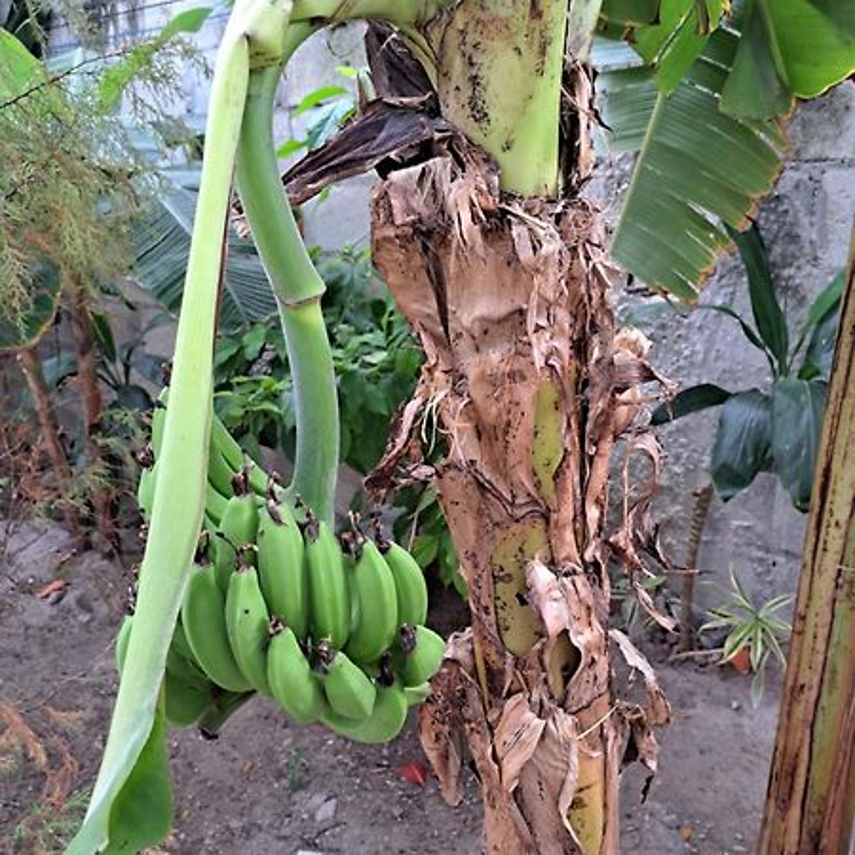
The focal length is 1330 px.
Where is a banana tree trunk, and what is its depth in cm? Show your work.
Location: (517, 434)
Edge pixels: (487, 0), (555, 852)
Apparent span = sqrt((555 - 487)**2 + (852 - 0)**2) = 855 px
Real span ~ 80.6 cm
Distance from the camera = focal length * real span / apparent span = 1330 * 80.6 / 855 = 125.4 cm
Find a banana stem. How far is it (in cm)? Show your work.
Location: (291, 297)
Edge pixels: (253, 73), (329, 521)
Apparent span = sqrt((329 - 253)**2 + (521 - 73)**2) = 454 px
Real span ~ 39.5 cm
Distance from the camera = focal length * real span / apparent span = 1330 * 39.5 / 454 = 115.7 cm
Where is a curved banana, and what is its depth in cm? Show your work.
Location: (247, 626)
Edge pixels: (240, 551), (257, 690)
Apparent span = sqrt((257 - 240)**2 + (690 - 551)**2) = 140 px
Real span ~ 15.1 cm
Distance from the camera = focal length * real span / apparent span = 1330 * 15.1 / 140 = 143.4 cm
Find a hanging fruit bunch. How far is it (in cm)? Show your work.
Location: (287, 610)
Edge pixels: (143, 474), (405, 717)
Apparent span = sqrt((405 - 143)**2 + (717 - 474)**2) = 357 px
Real span ~ 40.7 cm
Distance from the camera = focal length * real span / apparent span = 1330 * 40.7 / 357 = 151.6 cm
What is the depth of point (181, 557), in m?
0.934
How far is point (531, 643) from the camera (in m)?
1.296
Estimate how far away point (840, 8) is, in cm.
191.1
